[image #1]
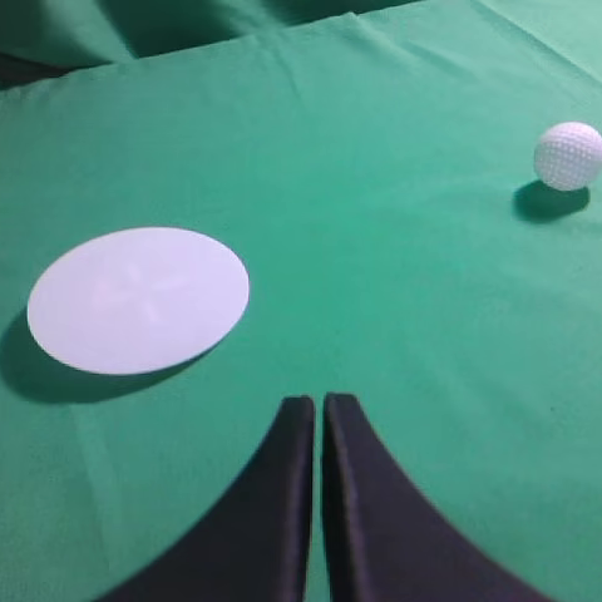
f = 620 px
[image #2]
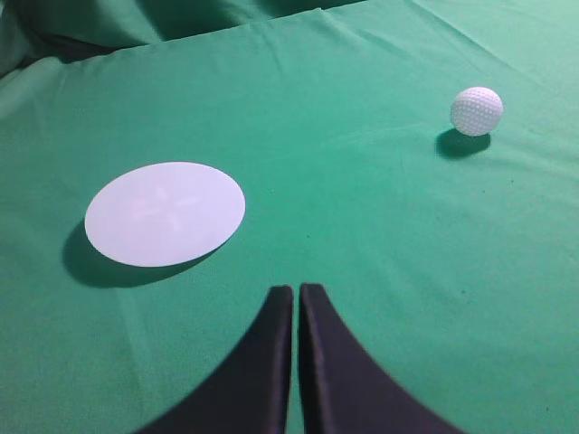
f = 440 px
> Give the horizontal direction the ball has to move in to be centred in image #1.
Left.
